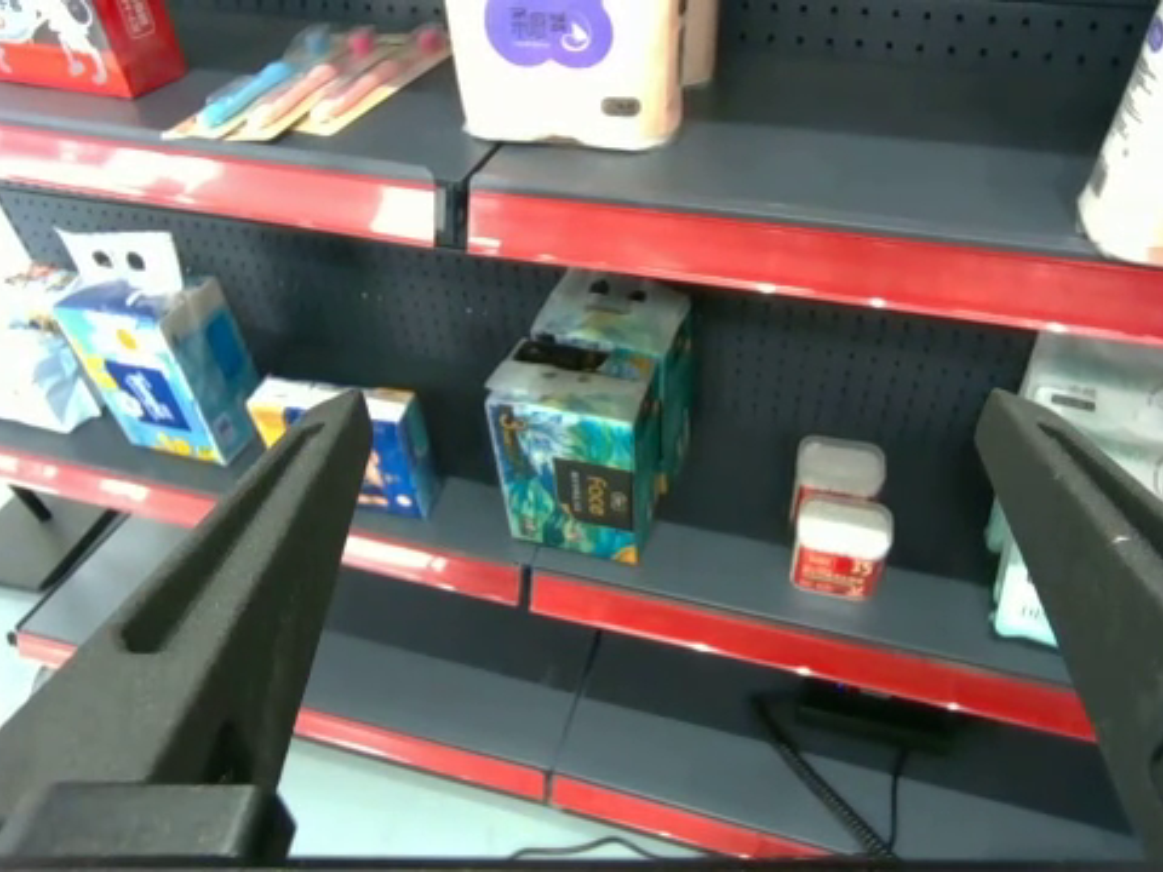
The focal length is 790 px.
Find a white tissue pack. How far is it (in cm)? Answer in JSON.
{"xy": [568, 64], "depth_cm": 50.8}
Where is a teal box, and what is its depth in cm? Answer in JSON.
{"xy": [568, 400], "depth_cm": 65.6}
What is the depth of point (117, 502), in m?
0.848
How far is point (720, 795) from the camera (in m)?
0.930
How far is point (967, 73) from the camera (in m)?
0.627
